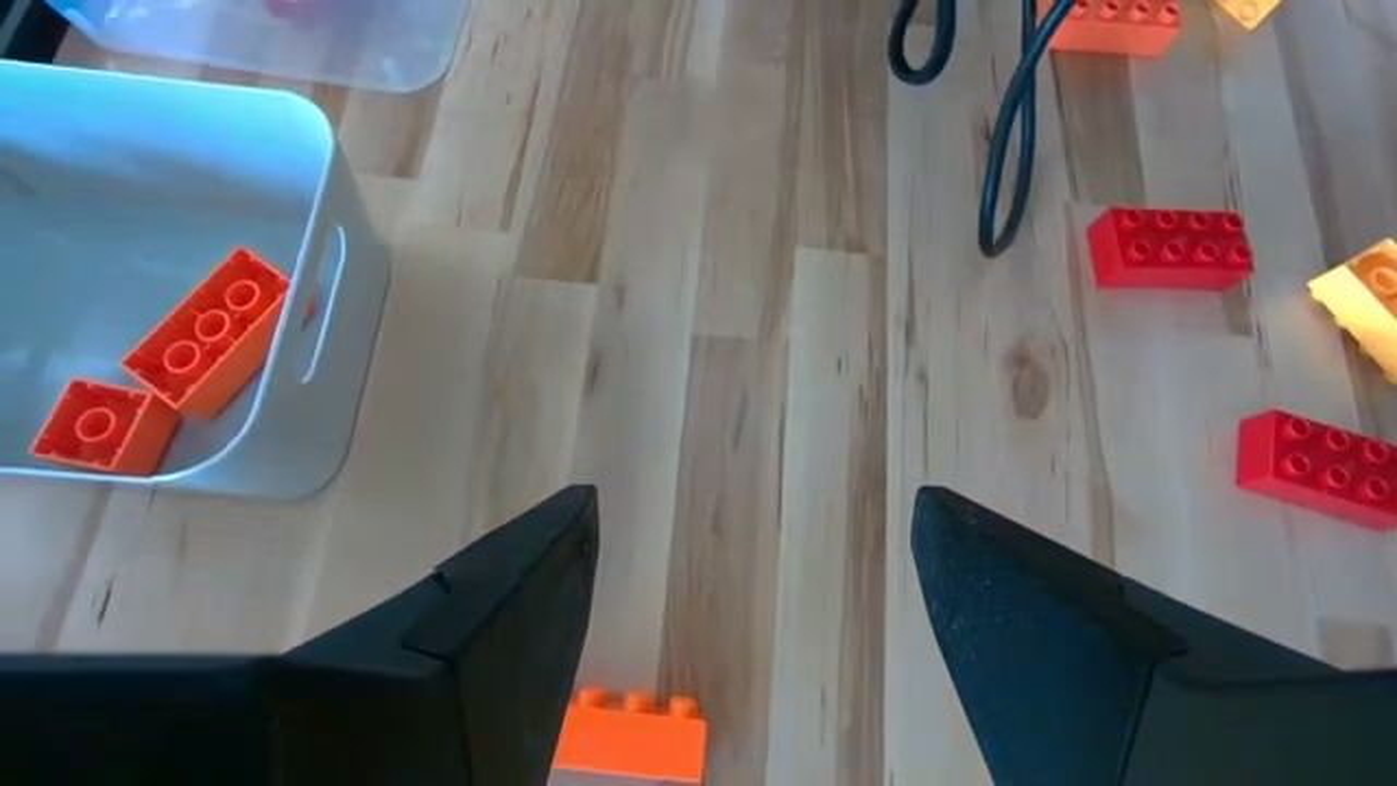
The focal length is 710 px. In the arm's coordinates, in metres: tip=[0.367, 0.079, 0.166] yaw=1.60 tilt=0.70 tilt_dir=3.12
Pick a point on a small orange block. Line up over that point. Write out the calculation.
Small orange block: at (110, 429)
Going straight down, the gripper lands at: (712, 605)
Gap right in the picture ≈ -0.225 m
Gap up in the picture ≈ 0.061 m
Picture right, in the arm's axes = (cos(yaw), sin(yaw)) = (cos(1.60), sin(1.60)) = (-0.029, 1.000)
Picture up, in the arm's axes = (-sin(yaw), cos(yaw)) = (-1.000, -0.029)
Move = gap right · picture right + gap up · picture up = -0.225 · (-0.029, 1.000) + 0.061 · (-1.000, -0.029) = (-0.054, -0.227) m
Target = tip + move = (0.367, 0.079) + (-0.054, -0.227) = (0.313, -0.148) m
Length of the move = √((-0.054)² + (-0.227)²) = 0.233 m
Already lined up (within 0.02 m)? 0.233 ≥ 0.02, so no
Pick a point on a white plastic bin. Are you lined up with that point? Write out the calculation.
White plastic bin: at (162, 171)
Going straight down, the gripper lands at: (712, 605)
Gap right in the picture ≈ -0.228 m
Gap up in the picture ≈ 0.170 m
Picture right, in the arm's axes = (cos(yaw), sin(yaw)) = (cos(1.60), sin(1.60)) = (-0.029, 1.000)
Picture up, in the arm's axes = (-sin(yaw), cos(yaw)) = (-1.000, -0.029)
Move = gap right · picture right + gap up · picture up = -0.228 · (-0.029, 1.000) + 0.170 · (-1.000, -0.029) = (-0.163, -0.233) m
Target = tip + move = (0.367, 0.079) + (-0.163, -0.233) = (0.204, -0.154) m
Length of the move = √((-0.163)² + (-0.233)²) = 0.284 m
Lined up (within 0.02 m)? 0.284 ≥ 0.02, so no
